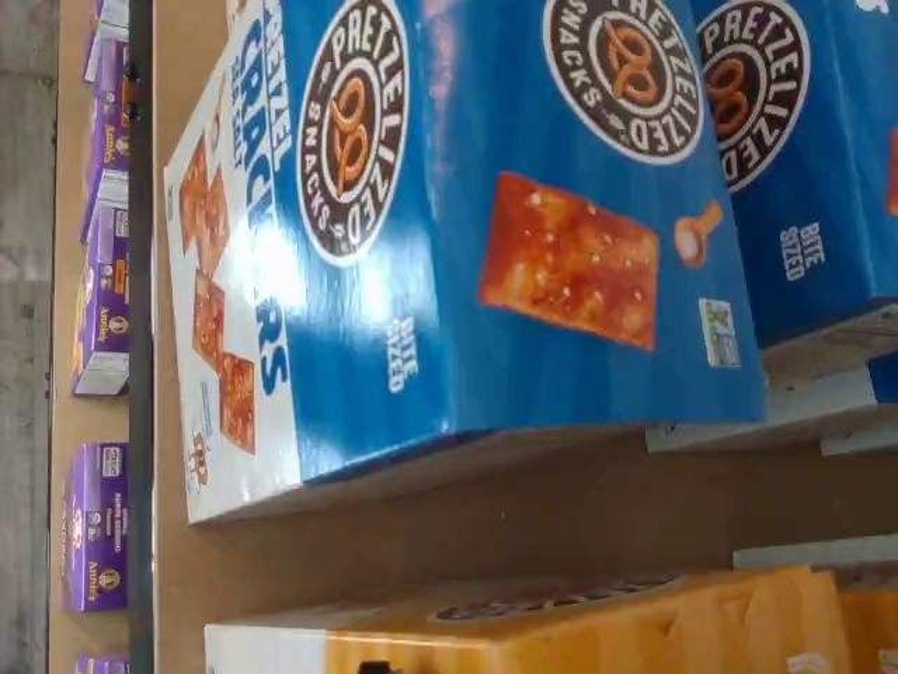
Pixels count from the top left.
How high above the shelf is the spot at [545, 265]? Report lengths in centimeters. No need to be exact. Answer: 22 cm
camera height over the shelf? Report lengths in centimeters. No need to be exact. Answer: 33 cm
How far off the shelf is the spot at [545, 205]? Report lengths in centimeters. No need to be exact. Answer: 22 cm
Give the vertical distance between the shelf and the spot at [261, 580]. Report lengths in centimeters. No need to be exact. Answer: 0 cm
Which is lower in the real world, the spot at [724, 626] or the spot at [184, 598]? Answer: the spot at [184, 598]
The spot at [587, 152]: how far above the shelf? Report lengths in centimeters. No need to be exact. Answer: 22 cm
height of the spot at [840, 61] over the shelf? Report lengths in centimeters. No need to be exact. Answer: 21 cm
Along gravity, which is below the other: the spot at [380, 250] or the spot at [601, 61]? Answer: the spot at [380, 250]
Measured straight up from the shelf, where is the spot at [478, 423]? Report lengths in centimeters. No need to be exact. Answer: 21 cm
